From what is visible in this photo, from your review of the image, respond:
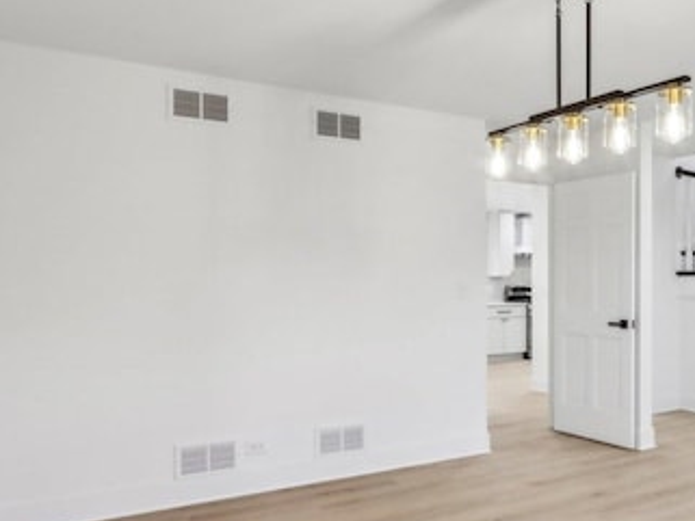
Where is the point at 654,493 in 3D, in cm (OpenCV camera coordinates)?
(184, 141, 379)

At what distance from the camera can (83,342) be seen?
3944 millimetres

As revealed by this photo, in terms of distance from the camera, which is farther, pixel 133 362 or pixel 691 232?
pixel 691 232

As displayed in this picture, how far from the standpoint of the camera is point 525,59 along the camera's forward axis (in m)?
3.67

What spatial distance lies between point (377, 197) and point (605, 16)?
6.72 feet

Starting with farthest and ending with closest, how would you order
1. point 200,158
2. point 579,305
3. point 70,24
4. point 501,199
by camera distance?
point 501,199 → point 579,305 → point 200,158 → point 70,24

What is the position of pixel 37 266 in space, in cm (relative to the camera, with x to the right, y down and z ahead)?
(-156, 4, 387)

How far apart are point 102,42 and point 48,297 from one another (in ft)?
4.44

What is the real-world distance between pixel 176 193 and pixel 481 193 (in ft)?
7.07

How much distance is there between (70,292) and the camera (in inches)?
155

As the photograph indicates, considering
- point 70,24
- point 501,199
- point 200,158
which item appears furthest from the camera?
point 501,199

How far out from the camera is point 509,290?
10.7 meters

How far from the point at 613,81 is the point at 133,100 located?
9.08 ft

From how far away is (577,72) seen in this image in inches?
149

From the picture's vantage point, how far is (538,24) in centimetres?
318

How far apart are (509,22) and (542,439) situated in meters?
3.40

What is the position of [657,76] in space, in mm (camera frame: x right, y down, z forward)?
(1822, -1088, 3779)

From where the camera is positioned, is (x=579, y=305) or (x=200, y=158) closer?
(x=200, y=158)

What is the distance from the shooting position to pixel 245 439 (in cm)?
426

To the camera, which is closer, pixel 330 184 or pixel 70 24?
pixel 70 24

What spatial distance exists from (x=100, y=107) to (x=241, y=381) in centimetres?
173

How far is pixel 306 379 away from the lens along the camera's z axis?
4430 mm

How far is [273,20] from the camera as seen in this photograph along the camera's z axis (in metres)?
3.35
